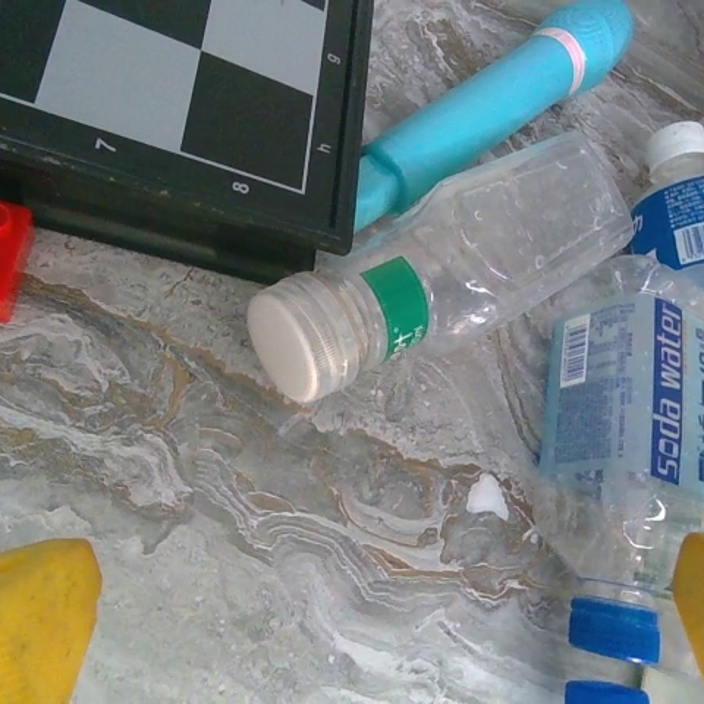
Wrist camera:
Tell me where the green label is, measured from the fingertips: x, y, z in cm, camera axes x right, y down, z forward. [0.5, -5.7, 9.6]
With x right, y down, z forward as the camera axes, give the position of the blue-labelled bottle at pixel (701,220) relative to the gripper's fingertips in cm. [15.8, -10.0, 18.6]
